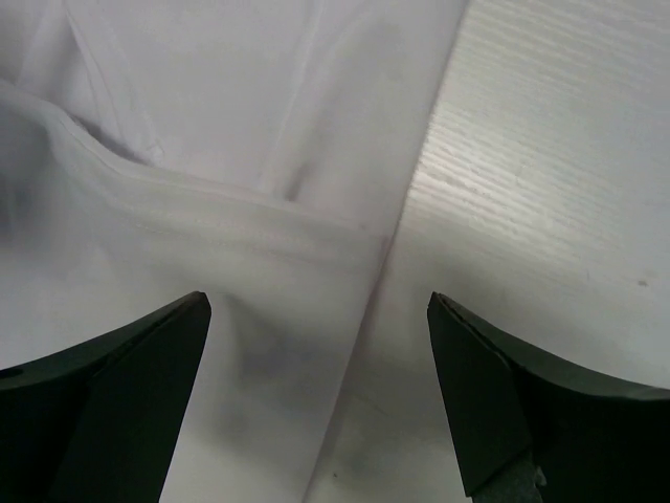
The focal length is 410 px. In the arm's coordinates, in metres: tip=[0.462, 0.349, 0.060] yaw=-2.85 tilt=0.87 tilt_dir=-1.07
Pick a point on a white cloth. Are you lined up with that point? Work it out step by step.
White cloth: pixel (257, 126)
Going straight down, the gripper lands at: (340, 291)
Offset right in the image: about -0.040 m
Offset up in the image: about 0.076 m
Image right, in the arm's axes = (cos(yaw), sin(yaw)) = (cos(-2.85), sin(-2.85)) = (-0.958, -0.287)
Image up, in the arm's axes = (-sin(yaw), cos(yaw)) = (0.287, -0.958)
Move = offset right * image right + offset up * image up = -0.040 * (-0.958, -0.287) + 0.076 * (0.287, -0.958) = (0.060, -0.061) m
New position = tip + move = (0.462, 0.349) + (0.060, -0.061) = (0.522, 0.288) m
Length of the move = sqrt(0.060^2 + (-0.061)^2) = 0.086 m
Lined up (within 0.02 m)? 0.086 >= 0.02, so no
